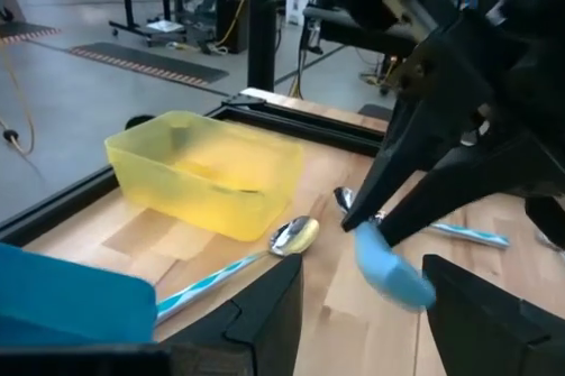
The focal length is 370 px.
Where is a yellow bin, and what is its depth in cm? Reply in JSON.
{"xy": [217, 172], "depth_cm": 47.5}
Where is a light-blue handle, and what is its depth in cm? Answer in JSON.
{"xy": [194, 292], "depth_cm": 30.0}
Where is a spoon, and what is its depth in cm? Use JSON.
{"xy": [294, 236], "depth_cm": 37.1}
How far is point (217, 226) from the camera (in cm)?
37.7
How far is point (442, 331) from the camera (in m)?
0.09
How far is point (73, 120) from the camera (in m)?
2.31
